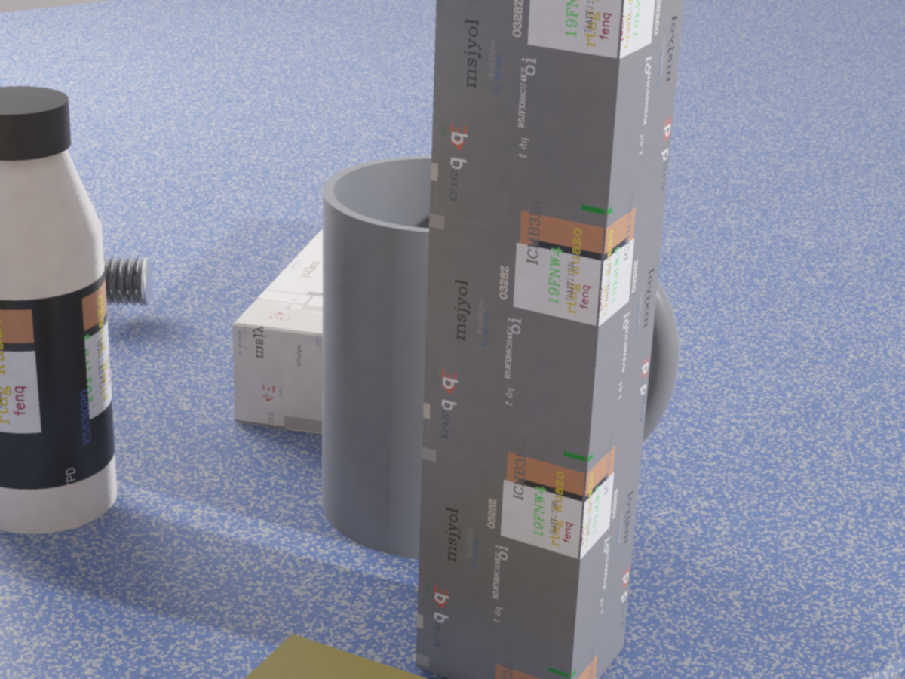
Say the depth of the point at (396, 357). -> 0.439 m.
Can you tell me which is farther away, the point at (765, 676) or the point at (762, 179)? -> The point at (762, 179).
How much distance separates the camera from the point at (74, 337)? -> 0.450 m.
The point at (185, 565) is how far from the camera? -> 0.456 m.
What's the distance from my viewpoint to the point at (204, 536)? -> 0.470 m.
Now find how far the point at (74, 337) is from the point at (185, 565). -> 0.073 m.
I'd like to know the distance between the point at (204, 536) and the point at (633, 561). -> 0.128 m.
